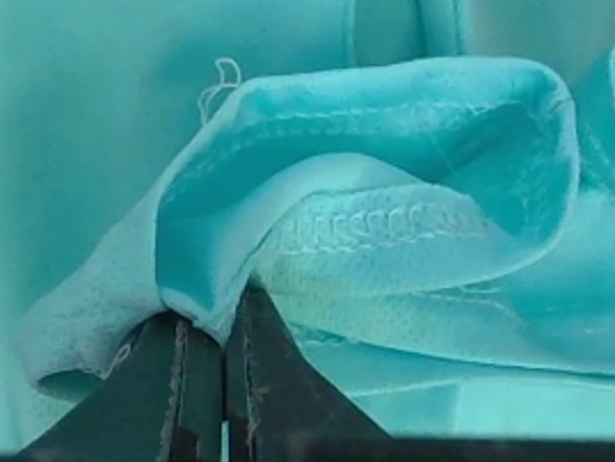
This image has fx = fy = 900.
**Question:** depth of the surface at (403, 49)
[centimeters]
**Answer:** 20 cm.

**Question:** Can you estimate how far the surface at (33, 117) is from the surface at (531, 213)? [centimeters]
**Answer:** 10 cm.

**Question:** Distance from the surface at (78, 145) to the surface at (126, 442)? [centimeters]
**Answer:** 11 cm.

